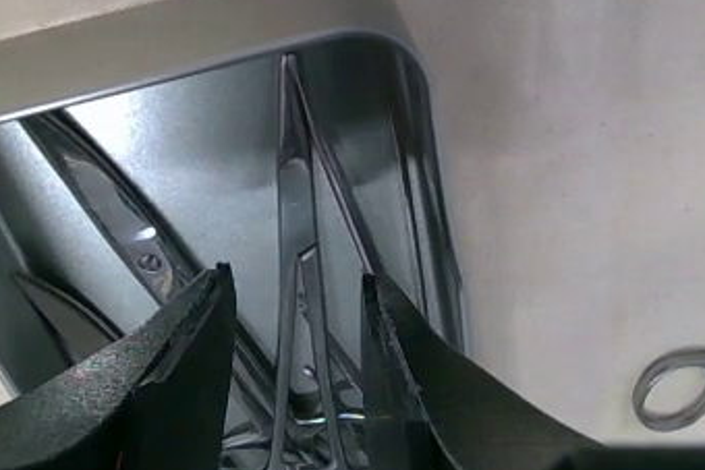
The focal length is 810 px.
Ignoring sideways offset, the tray near (162,32) is ahead of the fingertips along the gripper's pointing direction by 26 mm.
In the photo, the tray near (162,32) is found to the left of the gripper.
